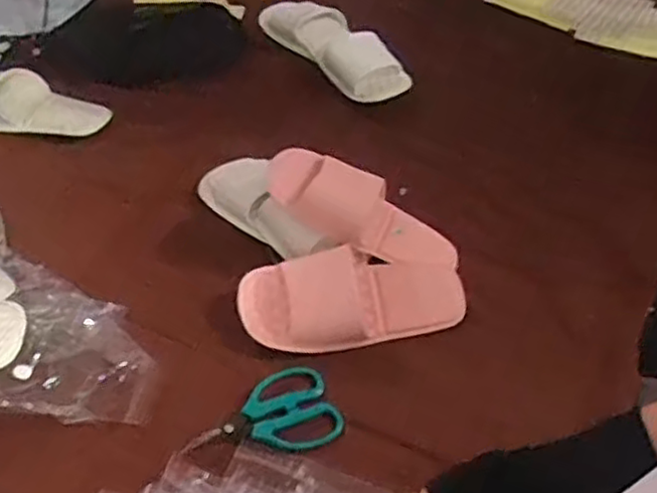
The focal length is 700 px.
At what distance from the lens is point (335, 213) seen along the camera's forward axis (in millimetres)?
753

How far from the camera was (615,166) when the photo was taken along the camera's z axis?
3.740ft

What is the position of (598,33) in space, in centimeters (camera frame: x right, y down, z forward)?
(46.5, -36.5, 121.5)

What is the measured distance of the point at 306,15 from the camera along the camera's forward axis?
111.2 centimetres

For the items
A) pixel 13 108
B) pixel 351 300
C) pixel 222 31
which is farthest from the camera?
pixel 222 31

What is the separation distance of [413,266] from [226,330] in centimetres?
21.4

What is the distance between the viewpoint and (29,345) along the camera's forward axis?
2.184 ft

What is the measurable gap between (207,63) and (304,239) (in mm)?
426

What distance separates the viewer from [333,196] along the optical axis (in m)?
0.76

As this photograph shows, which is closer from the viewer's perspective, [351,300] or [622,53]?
[351,300]

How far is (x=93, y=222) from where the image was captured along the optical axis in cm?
87.8

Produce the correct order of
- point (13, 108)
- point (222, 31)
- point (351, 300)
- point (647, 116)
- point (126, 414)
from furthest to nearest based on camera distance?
point (647, 116) → point (222, 31) → point (13, 108) → point (351, 300) → point (126, 414)

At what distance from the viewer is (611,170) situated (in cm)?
114.0

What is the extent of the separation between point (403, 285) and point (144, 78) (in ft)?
1.87

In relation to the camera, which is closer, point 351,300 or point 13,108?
point 351,300

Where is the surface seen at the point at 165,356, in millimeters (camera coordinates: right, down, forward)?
(-165, 112, 703)

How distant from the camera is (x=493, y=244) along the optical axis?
0.90 m

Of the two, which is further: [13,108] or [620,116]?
[620,116]

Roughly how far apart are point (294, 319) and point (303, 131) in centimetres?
39.9

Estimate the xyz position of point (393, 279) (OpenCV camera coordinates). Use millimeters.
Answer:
(71, 36, 752)

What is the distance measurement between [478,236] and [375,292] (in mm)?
222

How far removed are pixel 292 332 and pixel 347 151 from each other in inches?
15.54

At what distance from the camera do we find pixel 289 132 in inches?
40.76
